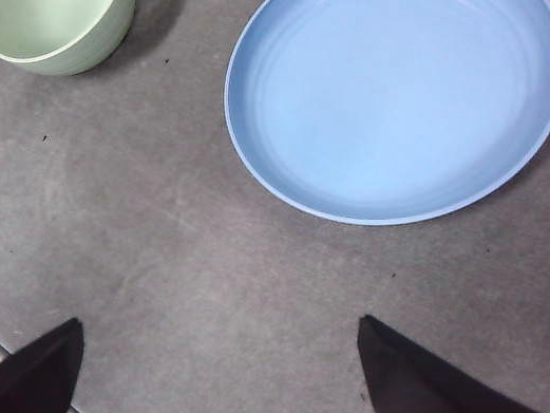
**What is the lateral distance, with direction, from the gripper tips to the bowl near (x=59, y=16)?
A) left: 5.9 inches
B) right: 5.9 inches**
A

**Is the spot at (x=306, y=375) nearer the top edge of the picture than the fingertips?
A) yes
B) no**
B

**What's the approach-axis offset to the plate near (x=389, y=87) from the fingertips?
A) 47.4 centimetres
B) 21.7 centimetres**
B

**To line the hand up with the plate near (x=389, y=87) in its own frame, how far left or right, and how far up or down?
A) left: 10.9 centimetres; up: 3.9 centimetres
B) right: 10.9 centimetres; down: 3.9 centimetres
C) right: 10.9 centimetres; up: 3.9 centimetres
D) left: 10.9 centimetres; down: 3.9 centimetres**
C

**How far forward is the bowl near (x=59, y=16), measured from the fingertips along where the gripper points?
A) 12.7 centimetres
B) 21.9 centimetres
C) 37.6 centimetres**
C

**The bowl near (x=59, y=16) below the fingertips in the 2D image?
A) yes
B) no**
B

